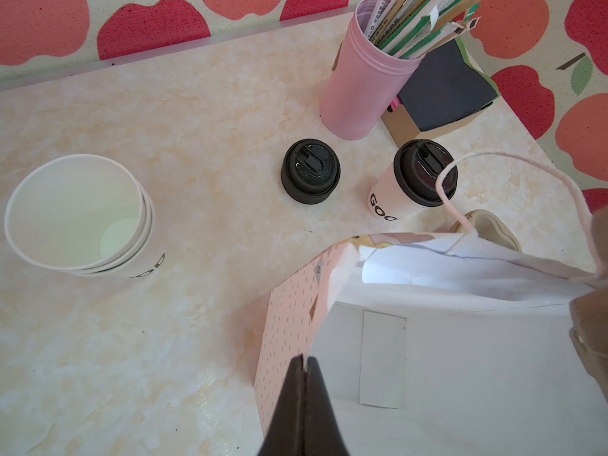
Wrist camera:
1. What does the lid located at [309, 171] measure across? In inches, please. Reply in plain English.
Looks like 3.3 inches.
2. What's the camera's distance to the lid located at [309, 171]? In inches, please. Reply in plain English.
I'd estimate 14.7 inches.
